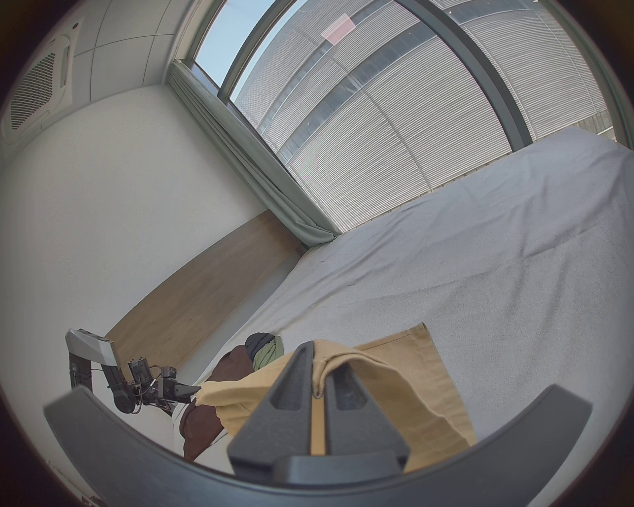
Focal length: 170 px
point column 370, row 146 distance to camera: 0.874 m
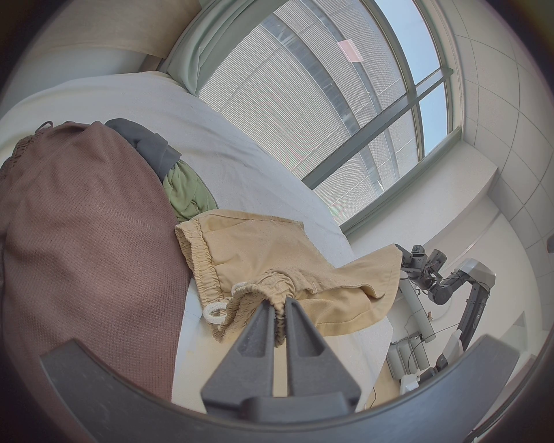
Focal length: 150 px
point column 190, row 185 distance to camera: 0.220 m
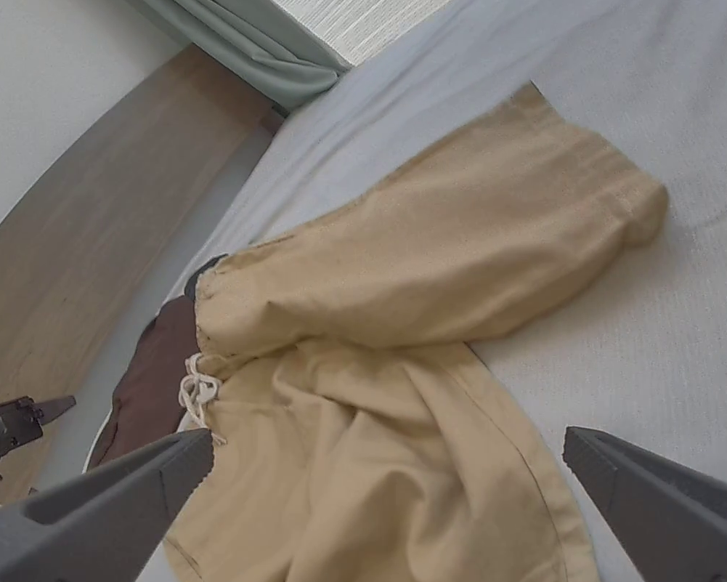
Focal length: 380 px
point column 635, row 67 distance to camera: 0.222 m
